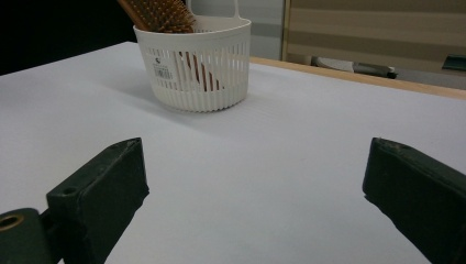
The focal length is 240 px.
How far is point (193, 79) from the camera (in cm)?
28.7
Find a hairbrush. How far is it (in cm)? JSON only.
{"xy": [158, 15], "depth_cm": 31.7}
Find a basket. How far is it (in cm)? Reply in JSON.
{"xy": [196, 63], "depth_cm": 27.6}
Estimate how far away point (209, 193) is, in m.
0.20
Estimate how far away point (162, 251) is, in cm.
16.2
